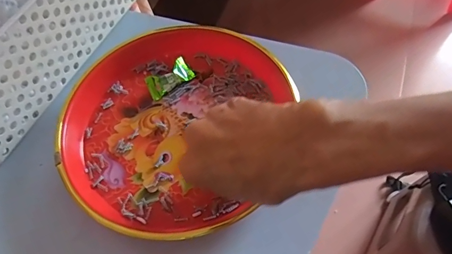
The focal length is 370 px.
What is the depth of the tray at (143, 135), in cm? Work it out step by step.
Opposite edges: (67, 98), (300, 98)
True size ~ 22.5 cm
Apparent size = 300 - 67 = 233 px
Distance = focal length * true size / apparent size = 370 * 22.5 / 233 = 35.7 cm
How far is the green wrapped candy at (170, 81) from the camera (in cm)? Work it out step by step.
Opposite edges: (149, 91), (189, 66)
True size ~ 4.9 cm
Apparent size = sqrt((189 - 149)**2 + (91 - 66)**2) = 47 px
Distance = focal length * true size / apparent size = 370 * 4.9 / 47 = 38.6 cm
